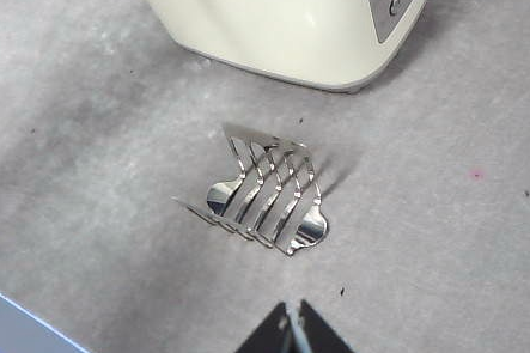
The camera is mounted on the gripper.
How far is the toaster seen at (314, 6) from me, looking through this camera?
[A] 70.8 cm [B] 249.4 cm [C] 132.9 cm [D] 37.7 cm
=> D
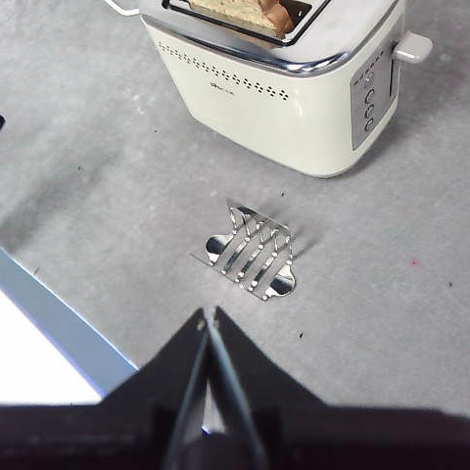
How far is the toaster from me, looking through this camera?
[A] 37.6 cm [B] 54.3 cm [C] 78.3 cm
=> A
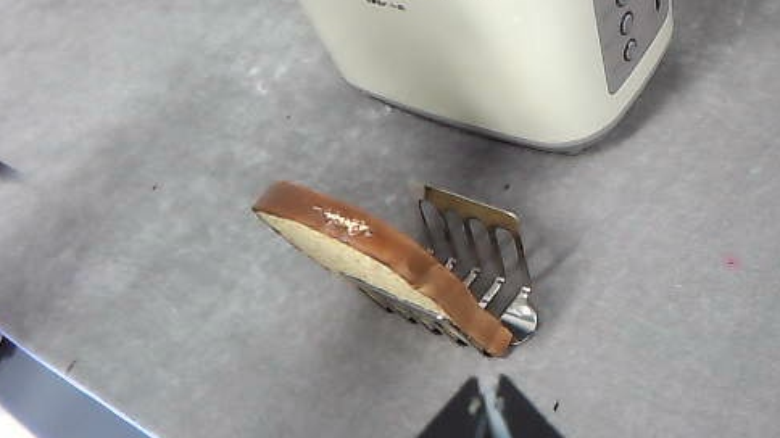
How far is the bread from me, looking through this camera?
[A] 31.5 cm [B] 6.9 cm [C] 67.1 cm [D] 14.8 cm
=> A
